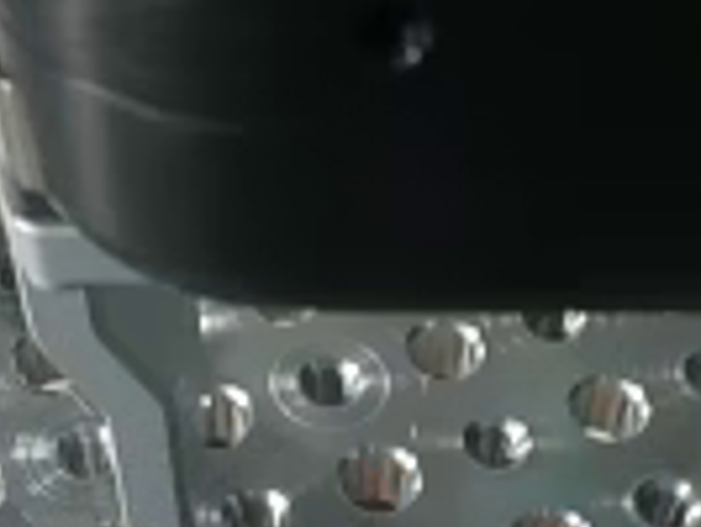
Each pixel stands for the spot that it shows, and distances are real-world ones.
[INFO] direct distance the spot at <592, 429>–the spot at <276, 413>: 3.6 cm.
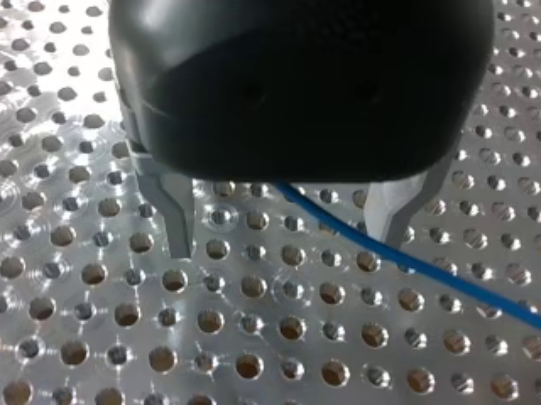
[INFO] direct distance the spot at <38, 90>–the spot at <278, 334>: 14.9 cm.
